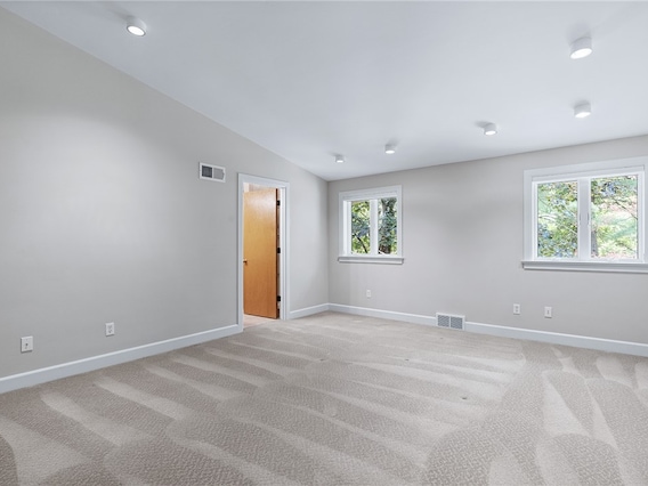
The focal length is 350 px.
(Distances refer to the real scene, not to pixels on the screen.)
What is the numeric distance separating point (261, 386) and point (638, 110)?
421 centimetres

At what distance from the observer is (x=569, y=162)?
13.2 ft

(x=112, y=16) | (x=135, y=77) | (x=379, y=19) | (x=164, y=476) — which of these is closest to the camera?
(x=164, y=476)

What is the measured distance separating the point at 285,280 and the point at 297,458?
3729 mm

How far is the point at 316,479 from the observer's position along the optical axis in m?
1.79

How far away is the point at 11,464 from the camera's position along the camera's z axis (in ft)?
6.55

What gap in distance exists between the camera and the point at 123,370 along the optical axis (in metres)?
3.47

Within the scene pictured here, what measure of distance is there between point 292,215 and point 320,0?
356 centimetres

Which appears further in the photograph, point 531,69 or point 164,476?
point 531,69

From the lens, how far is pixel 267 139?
4890mm

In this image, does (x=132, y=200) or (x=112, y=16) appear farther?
(x=132, y=200)

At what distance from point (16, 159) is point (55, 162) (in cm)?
27

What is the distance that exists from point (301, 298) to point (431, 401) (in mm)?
3445

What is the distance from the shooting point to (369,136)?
4.37 m

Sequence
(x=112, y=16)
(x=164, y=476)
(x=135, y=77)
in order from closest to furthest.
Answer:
(x=164, y=476), (x=112, y=16), (x=135, y=77)

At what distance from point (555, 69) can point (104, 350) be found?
4755 mm

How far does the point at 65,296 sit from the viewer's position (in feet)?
11.0

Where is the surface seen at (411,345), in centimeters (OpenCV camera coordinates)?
(105, 122, 413)

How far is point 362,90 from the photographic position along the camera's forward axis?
3399mm

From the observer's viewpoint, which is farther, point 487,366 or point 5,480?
point 487,366

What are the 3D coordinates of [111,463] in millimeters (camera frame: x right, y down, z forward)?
(-1162, 1212, 1982)

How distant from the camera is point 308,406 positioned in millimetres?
2603

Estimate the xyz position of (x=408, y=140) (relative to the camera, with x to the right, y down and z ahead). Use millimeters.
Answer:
(1073, -1278, 4353)
